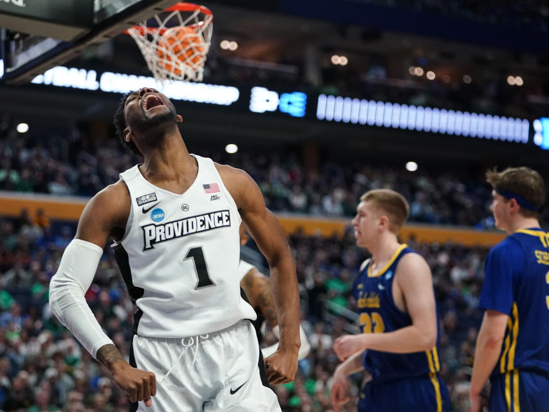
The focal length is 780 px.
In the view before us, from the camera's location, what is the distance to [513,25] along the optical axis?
2870 cm

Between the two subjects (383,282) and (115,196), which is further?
(383,282)

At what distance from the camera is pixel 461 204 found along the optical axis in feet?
88.9

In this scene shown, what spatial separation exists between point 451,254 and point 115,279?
1202 centimetres

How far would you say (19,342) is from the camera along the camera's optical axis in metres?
11.1

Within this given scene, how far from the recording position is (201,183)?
316cm

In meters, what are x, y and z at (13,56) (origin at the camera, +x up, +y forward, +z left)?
(1.00, 5.18, 1.74)

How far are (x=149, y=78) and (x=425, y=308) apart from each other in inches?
696

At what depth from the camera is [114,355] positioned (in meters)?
2.83

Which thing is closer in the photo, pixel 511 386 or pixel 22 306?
pixel 511 386

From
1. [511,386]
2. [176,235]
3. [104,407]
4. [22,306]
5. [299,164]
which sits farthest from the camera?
[299,164]

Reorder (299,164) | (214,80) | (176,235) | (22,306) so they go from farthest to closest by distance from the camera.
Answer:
(299,164) → (214,80) → (22,306) → (176,235)

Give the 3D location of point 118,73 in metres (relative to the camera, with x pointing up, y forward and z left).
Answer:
(3.59, 21.00, 4.21)

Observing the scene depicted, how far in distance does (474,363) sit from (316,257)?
584 inches

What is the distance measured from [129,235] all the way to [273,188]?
19.6m

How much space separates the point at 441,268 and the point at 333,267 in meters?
3.58

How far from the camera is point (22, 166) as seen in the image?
19.2 meters

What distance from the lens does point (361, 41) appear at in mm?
28941

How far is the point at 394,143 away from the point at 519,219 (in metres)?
25.2

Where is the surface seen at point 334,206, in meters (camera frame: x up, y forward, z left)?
(-0.03, 23.69, -1.84)

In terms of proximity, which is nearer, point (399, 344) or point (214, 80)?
point (399, 344)

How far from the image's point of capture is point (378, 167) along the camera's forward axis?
93.9 ft

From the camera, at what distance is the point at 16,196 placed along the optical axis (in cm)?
1875
